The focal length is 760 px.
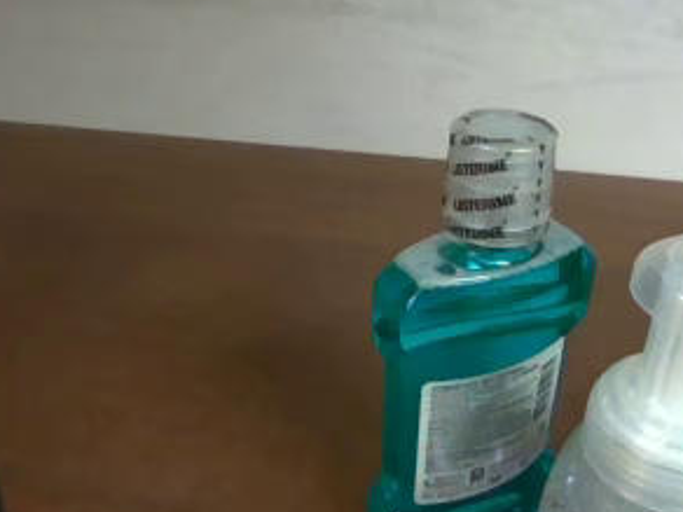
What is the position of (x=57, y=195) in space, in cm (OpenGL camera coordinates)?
(-21.2, 4.6, -58.0)

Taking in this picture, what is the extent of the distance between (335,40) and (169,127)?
17.2 cm

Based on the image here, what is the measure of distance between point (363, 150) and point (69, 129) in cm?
27.0

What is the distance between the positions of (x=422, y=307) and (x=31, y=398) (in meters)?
0.24

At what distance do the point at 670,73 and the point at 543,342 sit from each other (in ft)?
1.31

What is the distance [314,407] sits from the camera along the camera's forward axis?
37.2 cm

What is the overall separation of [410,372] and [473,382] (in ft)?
0.07

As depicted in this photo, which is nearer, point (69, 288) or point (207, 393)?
point (207, 393)

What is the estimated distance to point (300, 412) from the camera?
0.37 meters

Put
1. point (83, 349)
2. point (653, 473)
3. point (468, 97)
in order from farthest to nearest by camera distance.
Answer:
point (468, 97)
point (83, 349)
point (653, 473)

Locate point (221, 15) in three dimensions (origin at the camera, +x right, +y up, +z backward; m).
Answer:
(-0.097, 0.195, -0.616)

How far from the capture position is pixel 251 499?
0.32 m

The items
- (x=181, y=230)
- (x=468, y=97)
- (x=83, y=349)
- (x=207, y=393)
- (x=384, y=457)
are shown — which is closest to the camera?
(x=384, y=457)

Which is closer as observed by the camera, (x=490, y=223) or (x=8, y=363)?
(x=490, y=223)

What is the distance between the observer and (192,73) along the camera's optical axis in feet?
2.12

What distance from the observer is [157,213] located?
0.55m

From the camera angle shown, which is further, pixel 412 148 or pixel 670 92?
pixel 412 148

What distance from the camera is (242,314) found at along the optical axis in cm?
44.2

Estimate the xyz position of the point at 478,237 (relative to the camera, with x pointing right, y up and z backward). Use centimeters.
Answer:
(4.0, 0.6, -22.0)

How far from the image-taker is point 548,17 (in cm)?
55.8

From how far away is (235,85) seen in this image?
64.2 centimetres

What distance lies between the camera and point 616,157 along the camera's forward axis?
23.56 inches

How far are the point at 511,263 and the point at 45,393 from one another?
0.858 feet
